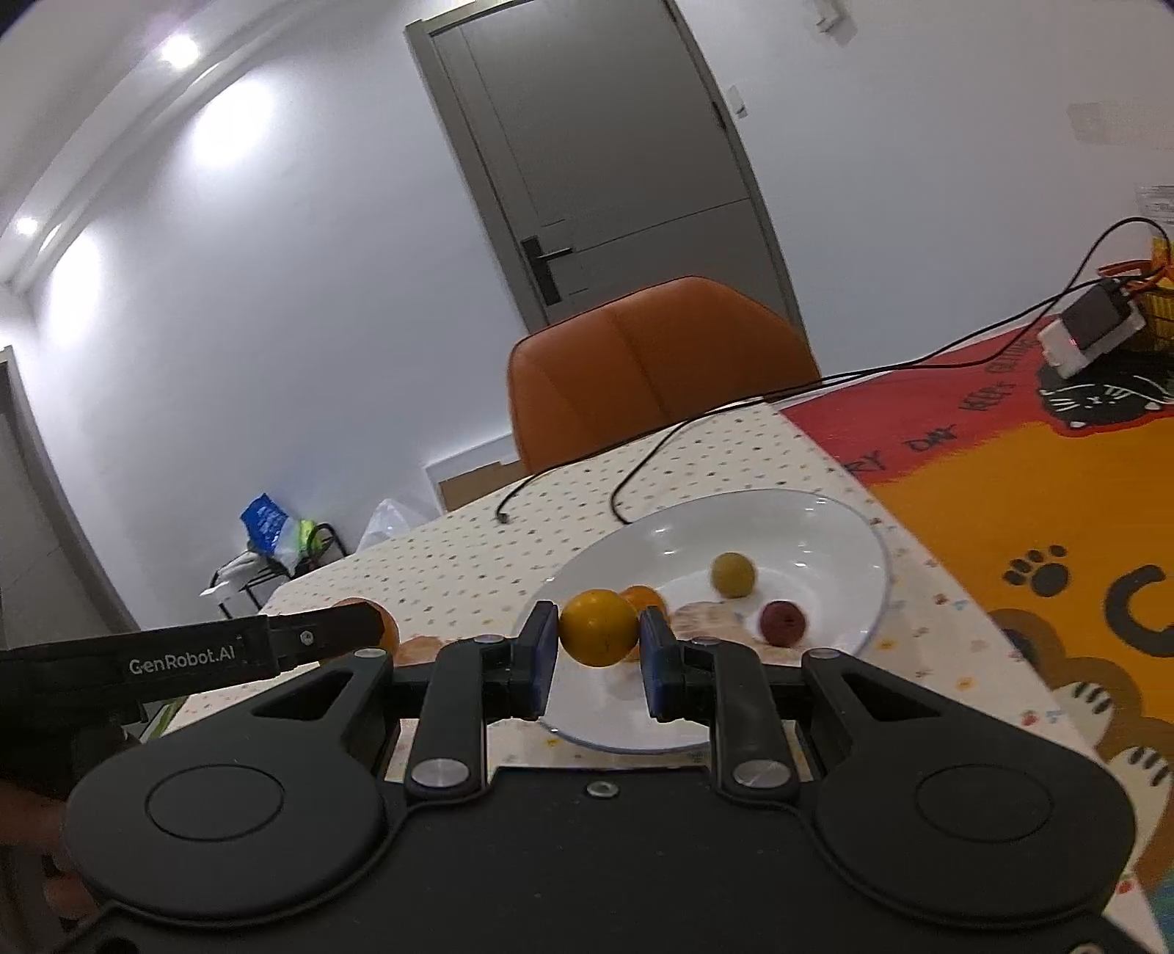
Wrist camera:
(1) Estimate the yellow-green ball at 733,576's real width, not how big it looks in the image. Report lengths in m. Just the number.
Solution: 0.028
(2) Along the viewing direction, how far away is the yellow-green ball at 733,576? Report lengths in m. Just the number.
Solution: 0.306
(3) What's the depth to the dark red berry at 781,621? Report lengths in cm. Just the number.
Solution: 25.4
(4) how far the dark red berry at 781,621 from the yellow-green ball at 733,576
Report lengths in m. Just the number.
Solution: 0.056
